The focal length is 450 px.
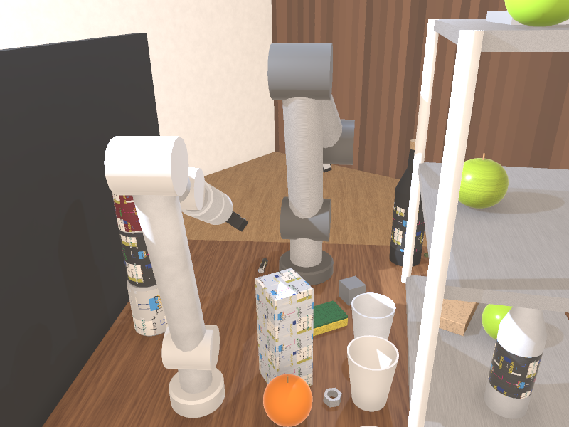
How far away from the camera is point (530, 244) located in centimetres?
59.8

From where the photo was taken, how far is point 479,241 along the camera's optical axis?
60.7 cm

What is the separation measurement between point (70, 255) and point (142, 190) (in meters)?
0.347

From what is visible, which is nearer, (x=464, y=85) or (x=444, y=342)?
(x=464, y=85)

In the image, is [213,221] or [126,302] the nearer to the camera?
[213,221]

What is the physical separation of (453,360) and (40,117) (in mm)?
766

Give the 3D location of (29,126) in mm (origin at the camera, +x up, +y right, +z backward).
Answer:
(123, -361, -644)

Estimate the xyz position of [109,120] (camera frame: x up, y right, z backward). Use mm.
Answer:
(180, -338, -881)

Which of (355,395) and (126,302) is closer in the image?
(355,395)

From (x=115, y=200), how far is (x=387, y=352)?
51.3cm

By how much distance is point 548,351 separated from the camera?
796mm

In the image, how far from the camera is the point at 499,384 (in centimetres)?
65.8

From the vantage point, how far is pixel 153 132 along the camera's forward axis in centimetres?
110.7

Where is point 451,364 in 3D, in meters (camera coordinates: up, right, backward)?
(-0.256, 0.284, -0.771)

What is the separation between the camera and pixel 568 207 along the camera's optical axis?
2.314 feet

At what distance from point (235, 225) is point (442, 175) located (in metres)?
0.495

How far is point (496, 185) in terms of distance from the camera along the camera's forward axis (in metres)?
0.663

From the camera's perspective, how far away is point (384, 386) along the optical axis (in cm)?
68.0

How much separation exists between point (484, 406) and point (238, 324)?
455 millimetres

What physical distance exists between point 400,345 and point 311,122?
0.445 meters

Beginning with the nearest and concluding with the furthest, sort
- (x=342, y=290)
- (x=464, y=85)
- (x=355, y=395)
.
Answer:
(x=464, y=85) < (x=355, y=395) < (x=342, y=290)

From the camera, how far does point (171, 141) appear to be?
0.484 metres

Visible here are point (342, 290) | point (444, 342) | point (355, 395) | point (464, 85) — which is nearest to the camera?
point (464, 85)
